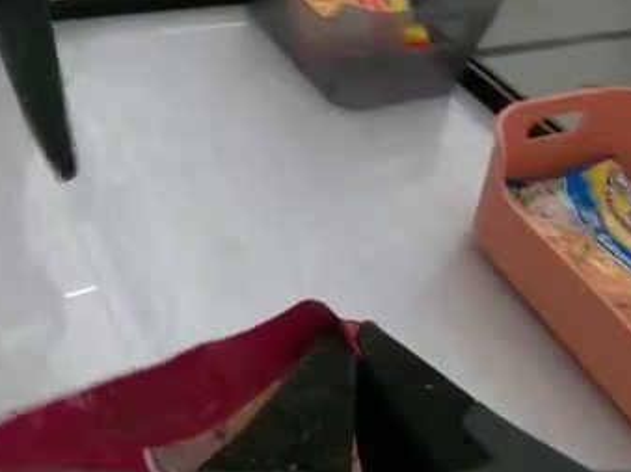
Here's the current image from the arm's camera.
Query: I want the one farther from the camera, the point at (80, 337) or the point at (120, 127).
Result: the point at (120, 127)
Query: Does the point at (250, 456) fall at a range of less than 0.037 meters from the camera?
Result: nope
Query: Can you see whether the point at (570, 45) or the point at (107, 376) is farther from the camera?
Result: the point at (570, 45)
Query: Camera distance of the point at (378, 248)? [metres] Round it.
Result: 0.35 meters
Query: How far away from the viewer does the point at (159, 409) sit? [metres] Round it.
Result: 0.11 meters
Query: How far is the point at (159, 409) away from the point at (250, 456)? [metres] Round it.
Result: 0.05 meters
